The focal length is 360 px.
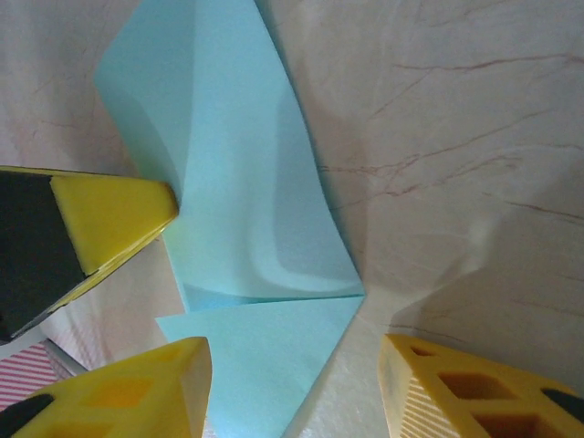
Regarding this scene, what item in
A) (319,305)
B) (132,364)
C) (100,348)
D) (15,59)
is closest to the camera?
(132,364)

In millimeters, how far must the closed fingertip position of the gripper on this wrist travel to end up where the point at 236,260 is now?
45

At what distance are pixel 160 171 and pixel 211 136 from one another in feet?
0.131

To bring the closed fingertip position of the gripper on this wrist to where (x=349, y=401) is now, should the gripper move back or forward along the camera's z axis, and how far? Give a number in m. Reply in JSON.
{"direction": "forward", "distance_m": 0.020}

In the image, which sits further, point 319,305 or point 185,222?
point 185,222

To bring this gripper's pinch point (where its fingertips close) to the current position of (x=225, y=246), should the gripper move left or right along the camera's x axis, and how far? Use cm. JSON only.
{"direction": "left", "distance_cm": 2.4}

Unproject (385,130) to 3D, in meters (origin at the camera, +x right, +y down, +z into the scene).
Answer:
(0.021, -0.019, 0.077)

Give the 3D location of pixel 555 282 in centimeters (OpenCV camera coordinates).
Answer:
(4.8, 1.1, 6.4)

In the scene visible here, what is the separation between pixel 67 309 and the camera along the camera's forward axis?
35.5 cm

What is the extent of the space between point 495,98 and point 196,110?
3.42 inches

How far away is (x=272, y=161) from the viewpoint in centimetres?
10.1

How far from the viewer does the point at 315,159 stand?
3.59 inches

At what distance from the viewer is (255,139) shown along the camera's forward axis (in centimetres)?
10.3

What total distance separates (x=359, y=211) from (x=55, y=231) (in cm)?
9.7

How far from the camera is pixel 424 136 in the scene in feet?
0.234

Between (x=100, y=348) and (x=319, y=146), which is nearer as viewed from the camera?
(x=319, y=146)

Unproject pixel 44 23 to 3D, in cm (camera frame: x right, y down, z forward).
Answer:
(-12.0, -9.7, 17.4)

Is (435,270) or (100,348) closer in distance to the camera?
(435,270)

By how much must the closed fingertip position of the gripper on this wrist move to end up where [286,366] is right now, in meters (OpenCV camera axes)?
(-0.002, 0.017, 0.036)

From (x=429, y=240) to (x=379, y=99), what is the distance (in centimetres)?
3.2

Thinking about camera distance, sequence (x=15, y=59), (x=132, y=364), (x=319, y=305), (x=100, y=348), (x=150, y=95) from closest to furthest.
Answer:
(x=132, y=364) → (x=319, y=305) → (x=150, y=95) → (x=15, y=59) → (x=100, y=348)

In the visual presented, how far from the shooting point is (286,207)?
104 mm

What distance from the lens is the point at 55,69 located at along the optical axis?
184 mm

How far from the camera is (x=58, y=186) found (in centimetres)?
11.5

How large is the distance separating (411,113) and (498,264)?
0.034m

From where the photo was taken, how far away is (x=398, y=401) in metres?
0.078

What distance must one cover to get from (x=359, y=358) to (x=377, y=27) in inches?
3.35
